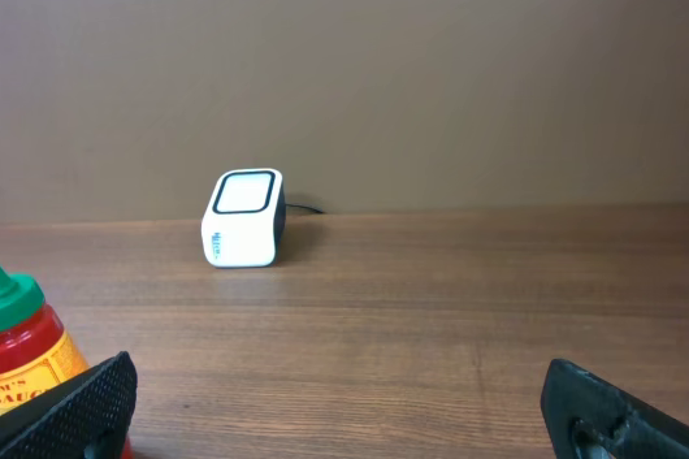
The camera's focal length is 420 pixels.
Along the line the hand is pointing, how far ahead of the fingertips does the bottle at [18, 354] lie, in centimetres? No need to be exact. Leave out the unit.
9
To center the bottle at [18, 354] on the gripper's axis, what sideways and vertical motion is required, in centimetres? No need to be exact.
left: 16 and down: 7
